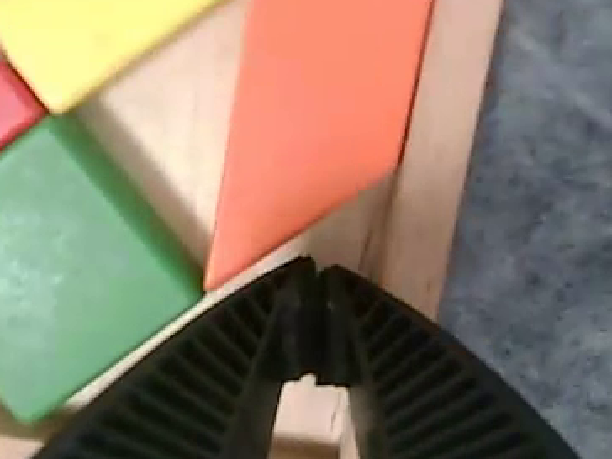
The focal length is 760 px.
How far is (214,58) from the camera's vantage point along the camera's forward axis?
4.85 inches

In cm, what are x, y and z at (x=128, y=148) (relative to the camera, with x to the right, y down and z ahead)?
(-2.9, -1.4, 12.8)

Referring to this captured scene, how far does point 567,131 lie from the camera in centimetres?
11.9

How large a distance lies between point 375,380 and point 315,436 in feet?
0.131

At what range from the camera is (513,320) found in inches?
5.06

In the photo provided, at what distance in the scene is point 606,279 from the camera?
4.96 inches

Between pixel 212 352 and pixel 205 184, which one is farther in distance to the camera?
pixel 205 184

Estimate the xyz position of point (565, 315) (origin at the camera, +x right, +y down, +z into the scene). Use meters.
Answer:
(0.044, 0.015, 0.128)

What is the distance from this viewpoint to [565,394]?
0.131 m

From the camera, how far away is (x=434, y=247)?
124 millimetres

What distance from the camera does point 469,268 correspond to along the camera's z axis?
126 millimetres

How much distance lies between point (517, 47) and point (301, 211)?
44 millimetres

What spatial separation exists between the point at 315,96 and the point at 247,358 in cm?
4.2

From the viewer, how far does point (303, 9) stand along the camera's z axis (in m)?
0.116

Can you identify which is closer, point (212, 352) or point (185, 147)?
point (212, 352)

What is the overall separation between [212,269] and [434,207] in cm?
3.8

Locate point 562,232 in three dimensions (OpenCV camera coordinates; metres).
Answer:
(0.043, 0.001, 0.124)

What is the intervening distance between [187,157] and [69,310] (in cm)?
3.1

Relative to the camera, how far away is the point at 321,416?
0.446 ft

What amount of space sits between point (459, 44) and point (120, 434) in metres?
0.073
